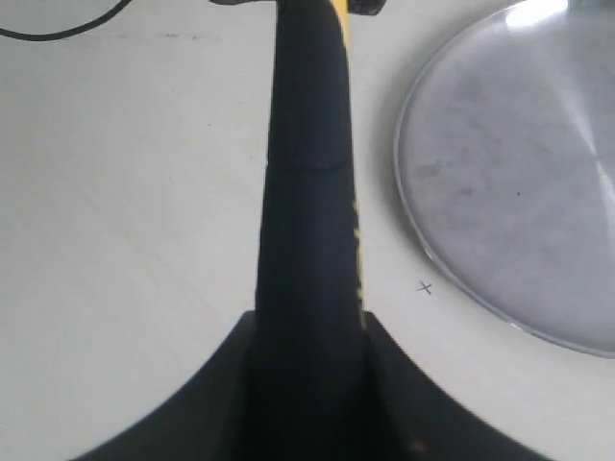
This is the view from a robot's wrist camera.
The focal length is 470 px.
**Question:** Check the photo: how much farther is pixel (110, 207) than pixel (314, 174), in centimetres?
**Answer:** The gap is 28.2 centimeters.

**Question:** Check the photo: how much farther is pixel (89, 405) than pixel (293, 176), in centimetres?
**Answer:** The gap is 22.5 centimeters.

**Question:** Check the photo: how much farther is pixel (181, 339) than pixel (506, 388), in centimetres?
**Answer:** The gap is 5.1 centimeters.

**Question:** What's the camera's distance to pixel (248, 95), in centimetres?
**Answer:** Roughly 39.1 centimeters from the viewpoint.

